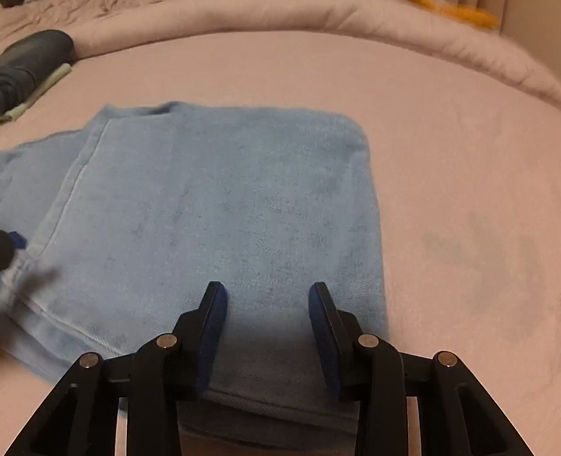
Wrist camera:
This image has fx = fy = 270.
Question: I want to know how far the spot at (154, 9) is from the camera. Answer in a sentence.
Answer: Seen from the camera, the spot at (154, 9) lies at a depth of 377 mm.

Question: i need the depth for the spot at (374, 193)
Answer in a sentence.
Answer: From where the picture was taken, the spot at (374, 193) is about 177 mm away.

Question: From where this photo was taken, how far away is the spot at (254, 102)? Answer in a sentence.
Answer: In this image, the depth of the spot at (254, 102) is roughly 253 mm.

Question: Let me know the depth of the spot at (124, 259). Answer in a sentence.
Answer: The spot at (124, 259) appears at a camera distance of 147 mm.

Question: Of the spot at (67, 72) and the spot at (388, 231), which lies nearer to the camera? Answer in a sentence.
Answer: The nearer to the camera, of the spot at (67, 72) and the spot at (388, 231), is the spot at (388, 231).

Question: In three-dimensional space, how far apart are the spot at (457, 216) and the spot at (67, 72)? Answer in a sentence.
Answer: The distance from the spot at (457, 216) to the spot at (67, 72) is 698 mm.

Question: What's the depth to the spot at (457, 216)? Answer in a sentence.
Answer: The distance between the camera and the spot at (457, 216) comes out to 171 mm.

